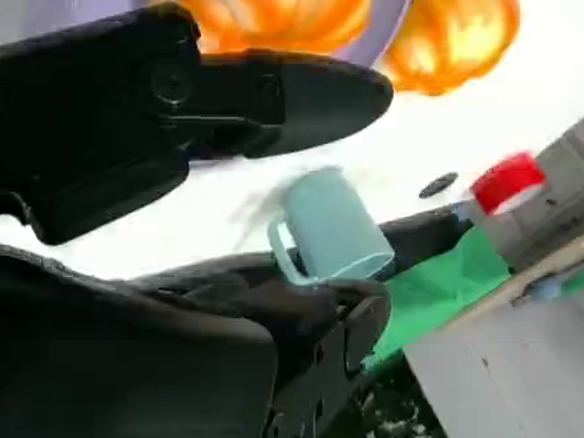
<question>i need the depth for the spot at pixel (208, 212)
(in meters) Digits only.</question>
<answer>0.45</answer>
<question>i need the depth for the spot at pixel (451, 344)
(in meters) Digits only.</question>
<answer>2.38</answer>
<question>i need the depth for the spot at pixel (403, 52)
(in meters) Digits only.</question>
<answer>0.32</answer>
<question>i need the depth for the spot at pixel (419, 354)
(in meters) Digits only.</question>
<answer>2.53</answer>
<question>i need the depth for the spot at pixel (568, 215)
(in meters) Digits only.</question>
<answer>1.69</answer>
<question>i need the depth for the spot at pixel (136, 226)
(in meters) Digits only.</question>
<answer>0.41</answer>
